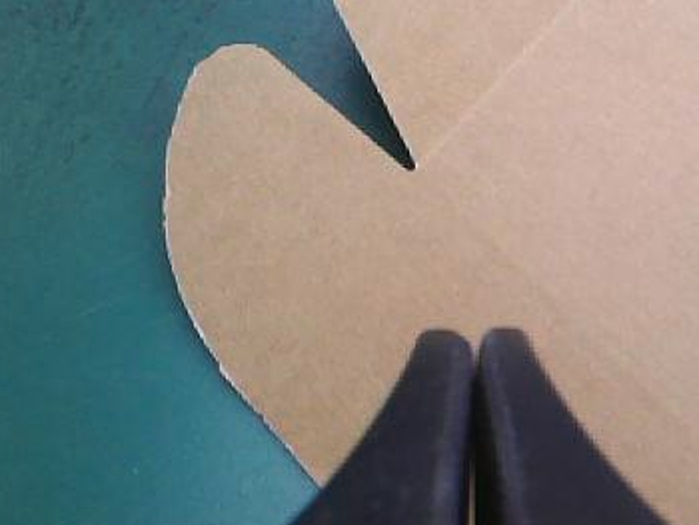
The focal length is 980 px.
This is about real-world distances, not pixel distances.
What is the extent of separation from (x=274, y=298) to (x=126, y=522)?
0.09 m

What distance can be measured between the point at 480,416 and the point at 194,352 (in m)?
0.28

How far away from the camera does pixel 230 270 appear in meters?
0.37

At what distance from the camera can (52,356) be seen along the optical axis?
1.228 ft

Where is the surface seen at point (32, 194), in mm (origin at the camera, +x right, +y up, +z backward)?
(-122, 27, -401)

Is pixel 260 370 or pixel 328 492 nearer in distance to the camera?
pixel 328 492

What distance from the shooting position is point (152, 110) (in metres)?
0.41

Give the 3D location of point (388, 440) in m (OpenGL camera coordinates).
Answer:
(0.004, -0.016, -0.094)

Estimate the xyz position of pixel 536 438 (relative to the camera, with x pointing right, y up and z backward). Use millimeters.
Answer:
(17, -16, -93)

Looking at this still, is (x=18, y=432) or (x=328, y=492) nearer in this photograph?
(x=328, y=492)

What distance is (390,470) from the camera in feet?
0.29

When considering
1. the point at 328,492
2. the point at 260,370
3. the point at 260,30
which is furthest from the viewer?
the point at 260,30

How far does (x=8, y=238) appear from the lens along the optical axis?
394 millimetres

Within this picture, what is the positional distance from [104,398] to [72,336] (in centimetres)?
2.7

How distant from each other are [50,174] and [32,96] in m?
0.04

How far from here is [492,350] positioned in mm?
112

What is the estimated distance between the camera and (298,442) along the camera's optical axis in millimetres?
348

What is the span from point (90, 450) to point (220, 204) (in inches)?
3.77

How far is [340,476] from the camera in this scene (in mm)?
89

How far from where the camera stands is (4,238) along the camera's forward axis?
39.4 centimetres

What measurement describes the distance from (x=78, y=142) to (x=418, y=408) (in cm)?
33.5

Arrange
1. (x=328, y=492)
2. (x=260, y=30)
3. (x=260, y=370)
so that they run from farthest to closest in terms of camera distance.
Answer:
(x=260, y=30), (x=260, y=370), (x=328, y=492)
